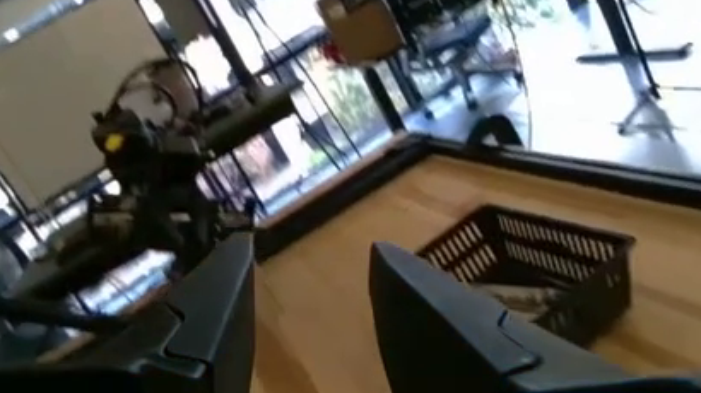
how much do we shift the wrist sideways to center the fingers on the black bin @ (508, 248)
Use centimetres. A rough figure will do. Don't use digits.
nineteen centimetres right
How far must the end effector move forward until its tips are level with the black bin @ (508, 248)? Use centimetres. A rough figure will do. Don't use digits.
thirty-two centimetres
